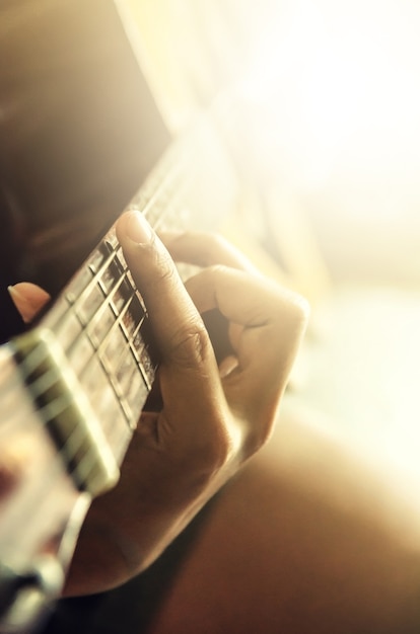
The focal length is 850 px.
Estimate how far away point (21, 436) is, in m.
0.319
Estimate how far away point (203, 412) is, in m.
0.421
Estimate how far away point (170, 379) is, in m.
0.411
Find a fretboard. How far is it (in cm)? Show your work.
Position in the image: (117, 301)
Endpoints: (68, 468), (208, 119)
Size in the image = sqrt((208 - 68)^2 + (468 - 119)^2) = 376 px
True size ≈ 17.0 cm
Depth = focal length * true size / size in the image = 850 * 17.0 / 376 = 38.4 cm
